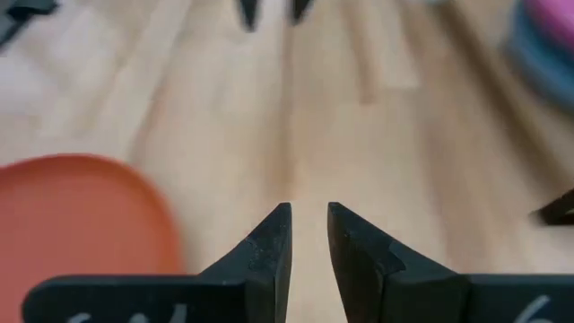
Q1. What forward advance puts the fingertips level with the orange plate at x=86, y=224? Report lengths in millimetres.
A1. approximately 83 millimetres

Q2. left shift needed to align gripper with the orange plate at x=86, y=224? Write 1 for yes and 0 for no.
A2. 1

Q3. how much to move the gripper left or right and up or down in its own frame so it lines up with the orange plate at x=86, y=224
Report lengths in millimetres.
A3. 156 millimetres to the left and 60 millimetres down

